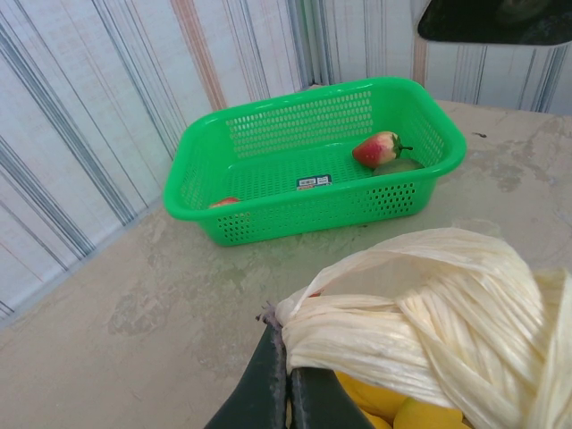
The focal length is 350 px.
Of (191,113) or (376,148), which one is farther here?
(191,113)

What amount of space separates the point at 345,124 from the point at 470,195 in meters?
0.231

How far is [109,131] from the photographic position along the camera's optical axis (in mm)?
542

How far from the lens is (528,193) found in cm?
45.0

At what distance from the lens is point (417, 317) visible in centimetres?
7.6

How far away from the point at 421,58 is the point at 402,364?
75.6 centimetres

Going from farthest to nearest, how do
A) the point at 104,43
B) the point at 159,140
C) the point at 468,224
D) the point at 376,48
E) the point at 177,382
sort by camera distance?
the point at 376,48 → the point at 159,140 → the point at 104,43 → the point at 468,224 → the point at 177,382

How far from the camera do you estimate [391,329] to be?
75 mm

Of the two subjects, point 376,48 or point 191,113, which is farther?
point 376,48

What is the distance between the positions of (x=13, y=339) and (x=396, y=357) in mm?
545

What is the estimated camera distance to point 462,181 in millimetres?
491

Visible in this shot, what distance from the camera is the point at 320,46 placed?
81.3cm

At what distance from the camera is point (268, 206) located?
1.292 ft

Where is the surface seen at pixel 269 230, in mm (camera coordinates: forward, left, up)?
(456, 17, -23)

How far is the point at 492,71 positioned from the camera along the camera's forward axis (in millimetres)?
632

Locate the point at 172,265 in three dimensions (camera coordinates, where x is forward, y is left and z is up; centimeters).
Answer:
(48.4, 15.4, -7.5)

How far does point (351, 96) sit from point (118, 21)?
0.370m

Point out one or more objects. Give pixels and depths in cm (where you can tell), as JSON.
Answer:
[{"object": "dark green fruit", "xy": [399, 166]}, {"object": "green basket", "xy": [268, 210], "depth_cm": 41.7}, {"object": "strawberry", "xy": [377, 147], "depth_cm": 50.6}, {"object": "bunched handle strand", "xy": [420, 295]}]
